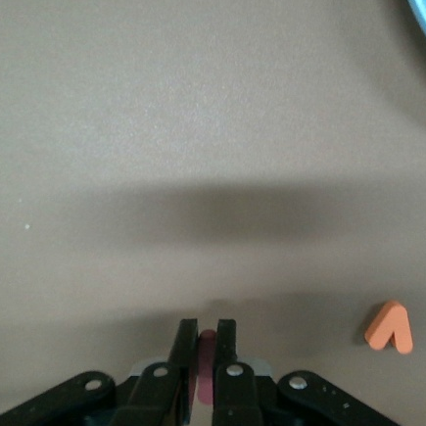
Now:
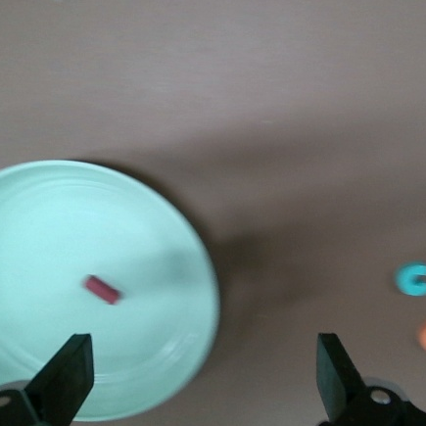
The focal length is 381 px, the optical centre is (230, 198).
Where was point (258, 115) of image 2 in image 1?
[17, 218]
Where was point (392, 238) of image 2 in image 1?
[192, 416]
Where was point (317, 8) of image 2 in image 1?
[115, 92]
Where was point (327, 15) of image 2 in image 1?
[127, 103]
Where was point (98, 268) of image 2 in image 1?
out of view
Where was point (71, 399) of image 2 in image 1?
on the gripper
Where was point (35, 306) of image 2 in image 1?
out of view
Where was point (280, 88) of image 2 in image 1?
[52, 187]
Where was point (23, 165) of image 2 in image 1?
out of view
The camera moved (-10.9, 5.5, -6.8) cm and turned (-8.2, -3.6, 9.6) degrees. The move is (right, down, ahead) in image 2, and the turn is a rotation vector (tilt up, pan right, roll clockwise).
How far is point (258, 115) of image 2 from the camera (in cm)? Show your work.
Match in image 1: (17, 218)
Lens distortion: small
Corrected for the turn = (17, 218) rotated by (8.2, 3.6, -9.6) degrees = (50, 196)
Disparity in x = 50 - 258 = -208 px
Pixels from centre = 50 - 230 = -180 px
Depth = (focal length · move right - pixels from centre · move ahead) / disparity = (381 · (-10.9) - (-180) · (-6.8)) / (-208) = (-4152.9 - 1224) / (-208) = -5376.9 / (-208) = 25.9 cm
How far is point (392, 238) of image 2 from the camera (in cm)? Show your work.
Match in image 1: (192, 416)
Lens distortion: small
Corrected for the turn = (192, 416) rotated by (8.2, 3.6, -9.6) degrees = (248, 350)
Disparity in x = 248 - 392 = -144 px
Pixels from centre = 248 - 230 = 18 px
Depth = (focal length · move right - pixels from centre · move ahead) / disparity = (381 · (-10.9) - 18 · (-6.8)) / (-144) = (-4152.9 - (-122.4)) / (-144) = -4030.5 / (-144) = 28.0 cm
